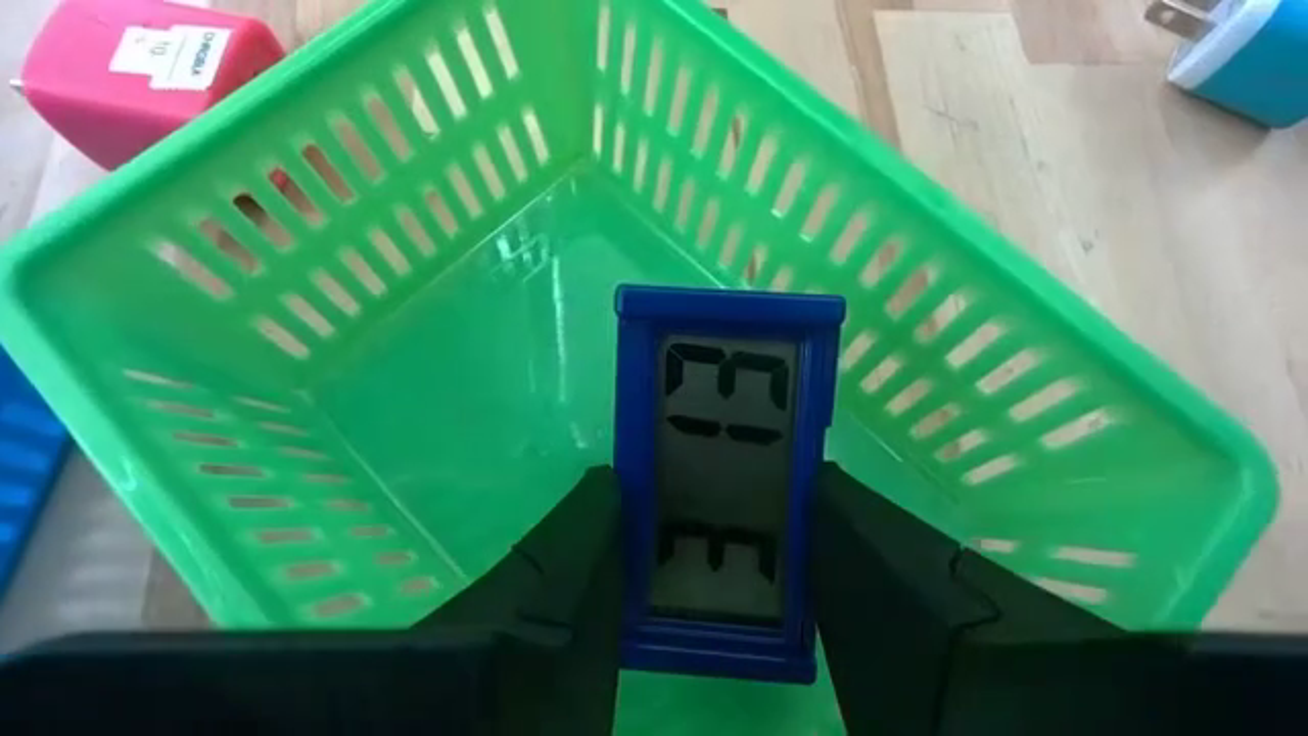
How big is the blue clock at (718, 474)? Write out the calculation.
Actual size ≈ 5.5 cm
Edges: (706, 674), (731, 290)
Size in pixels = √((731 − 706)² + (674 − 290)²) = 385 px
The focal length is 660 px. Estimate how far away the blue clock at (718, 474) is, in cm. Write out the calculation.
Distance from the camera = focal length × actual size ÷ size in pixels = 660 × 5.5 ÷ 385 = 9.4 cm
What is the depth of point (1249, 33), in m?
0.168
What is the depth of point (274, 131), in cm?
10.9
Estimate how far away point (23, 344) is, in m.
0.086
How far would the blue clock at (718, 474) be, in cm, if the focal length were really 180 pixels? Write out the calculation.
Distance from the camera = focal length × actual size ÷ size in pixels = 180 × 5.5 ÷ 385 = 2.6 cm
